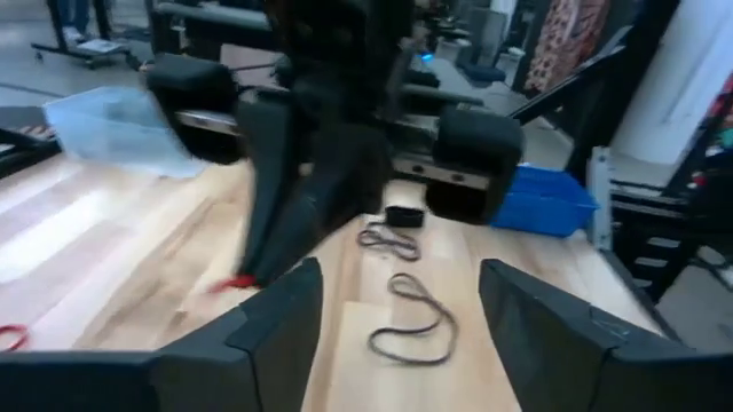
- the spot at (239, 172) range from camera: 20.2 inches.
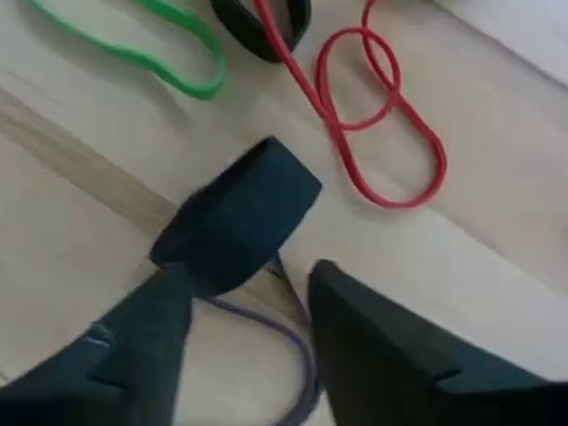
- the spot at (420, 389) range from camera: 2.6 inches.
